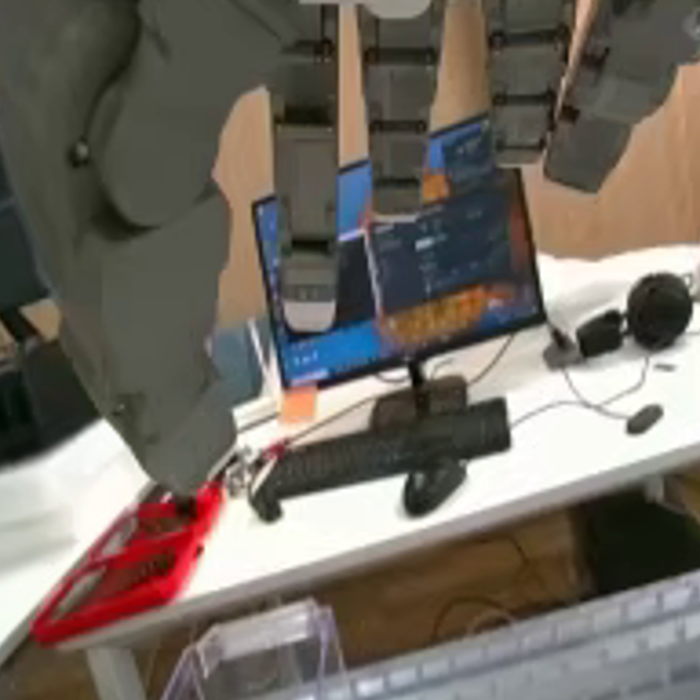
Q1. How far away from the viewer does the point at (195, 603) sit? (Unit: mm) Just the number.
A1. 680

Q2. How far away from the viewer does the point at (672, 235) sit? (Unit: mm) Just the number.
A2. 2319

Q3. How far away from the viewer does the point at (552, 224) sit? (Unit: mm) Just the number.
A3. 2299

Q4. How far away from the viewer does the point at (340, 213) sit? (Unit: mm) Just the number.
A4. 1016

Q5. How far away from the viewer does the point at (559, 275) sit? (Unit: mm) Just the number.
A5. 995

Q6. How far away from the viewer does the point at (111, 479) sit? (Unit: mm) Just the number.
A6. 1087

Q7. Find the distance between the point at (621, 187) and the camera. (Unit: mm) Just the number.
A7. 2283

Q8. How far does the point at (672, 235) sit from the point at (340, 213)? (Unit: mm) Just the number.
A8. 2046

